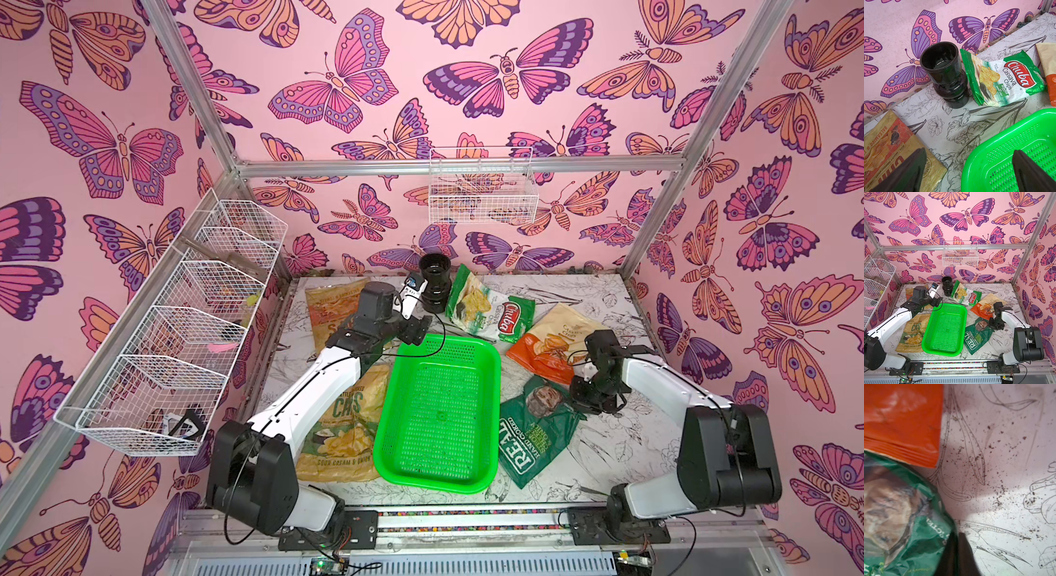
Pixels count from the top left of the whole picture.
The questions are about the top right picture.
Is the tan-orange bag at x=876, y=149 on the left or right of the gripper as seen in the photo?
Left.
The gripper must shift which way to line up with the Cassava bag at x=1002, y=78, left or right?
Right.
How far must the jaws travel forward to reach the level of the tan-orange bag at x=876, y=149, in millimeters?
165 millimeters.
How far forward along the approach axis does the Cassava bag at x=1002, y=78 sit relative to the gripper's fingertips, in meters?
0.319 meters.
